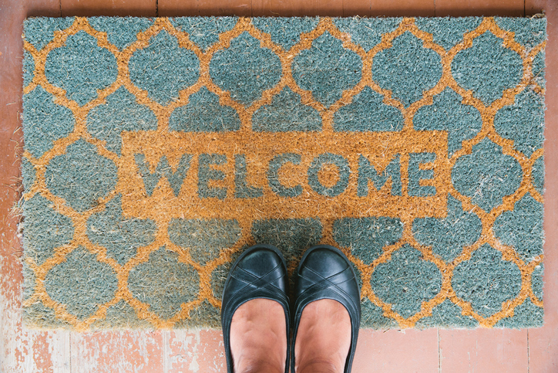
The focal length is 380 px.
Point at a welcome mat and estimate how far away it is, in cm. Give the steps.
Location: (284, 164)
Edges: (21, 164), (542, 164)
Span in pixels = 542 - 21 = 521 px
True span ≈ 75.0 cm
Depth = focal length * true span / span in pixels = 380 * 75.0 / 521 = 54.7 cm
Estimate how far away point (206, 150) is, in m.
0.54
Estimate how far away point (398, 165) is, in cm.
54.1
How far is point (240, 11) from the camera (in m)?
0.56
